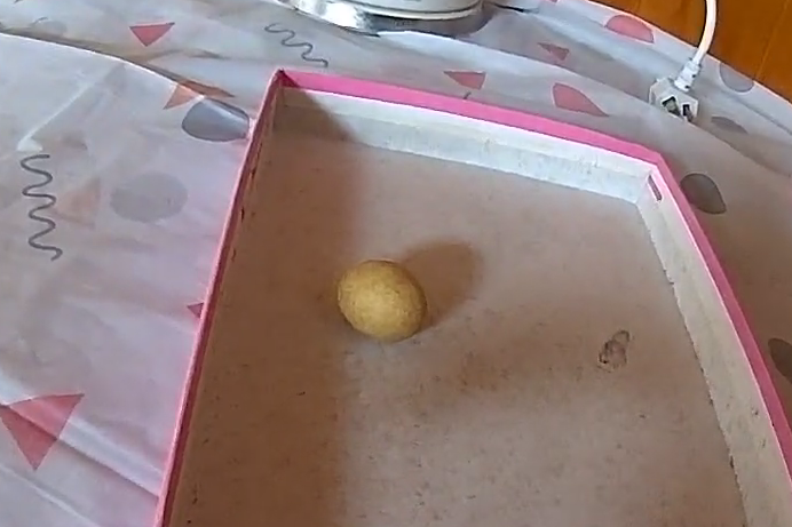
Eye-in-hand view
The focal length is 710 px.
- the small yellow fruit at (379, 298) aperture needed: 2.7 cm
